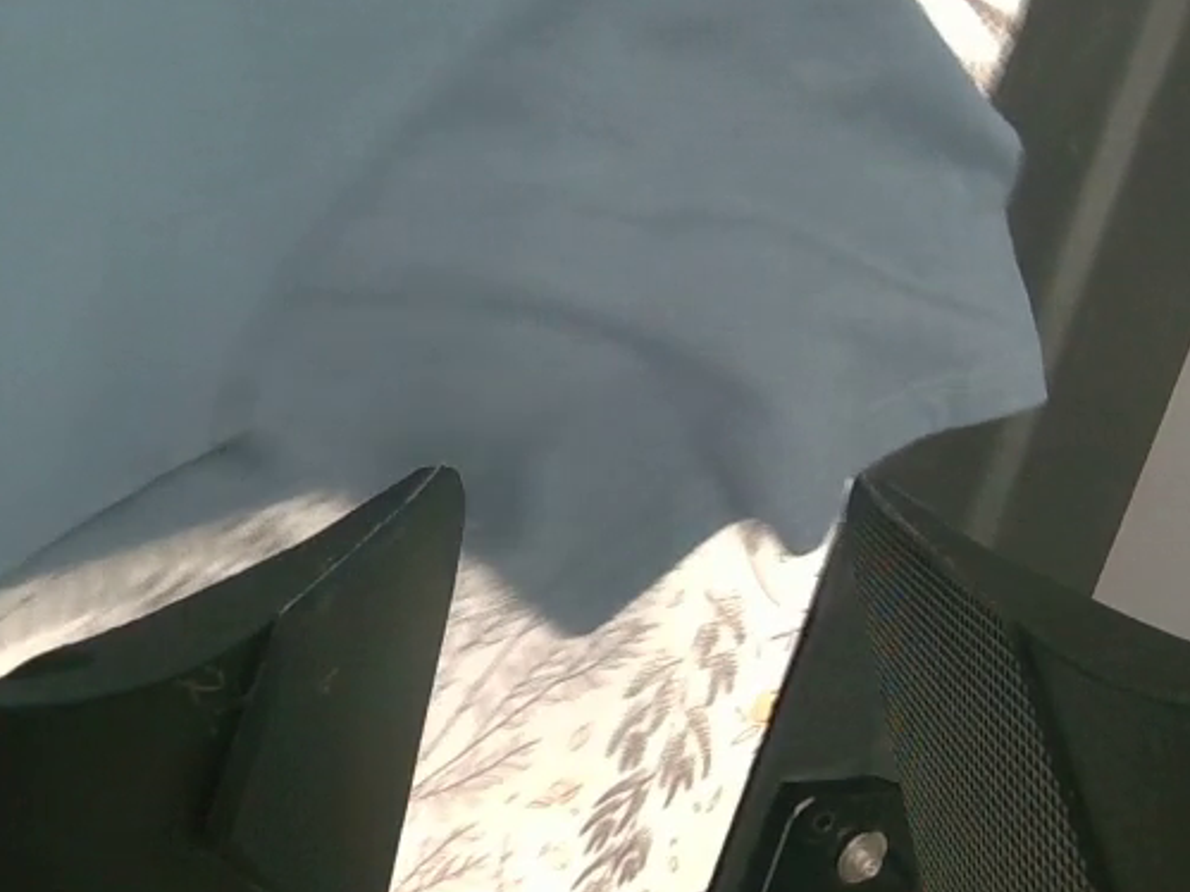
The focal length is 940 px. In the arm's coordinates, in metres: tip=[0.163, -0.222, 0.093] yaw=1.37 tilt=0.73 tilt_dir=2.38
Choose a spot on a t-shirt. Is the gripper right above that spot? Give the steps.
T-shirt: pixel (523, 144)
Spot straight below the gripper: (505, 369)
Error right in the image: about 0.006 m
Error up in the image: about 0.051 m
Image right, in the arm's axes = (cos(yaw), sin(yaw)) = (cos(1.37), sin(1.37)) = (0.199, 0.980)
Image up, in the arm's axes = (-sin(yaw), cos(yaw)) = (-0.980, 0.199)
Move = error right * image right + error up * image up = 0.006 * (0.199, 0.980) + 0.051 * (-0.980, 0.199) = (-0.049, 0.016) m
New position = tip + move = (0.163, -0.222) + (-0.049, 0.016) = (0.114, -0.206) m
Length of the move = sqrt((-0.049)^2 + 0.016^2) = 0.052 m
Lined up (within 0.02 m)? 0.052 >= 0.02, so no
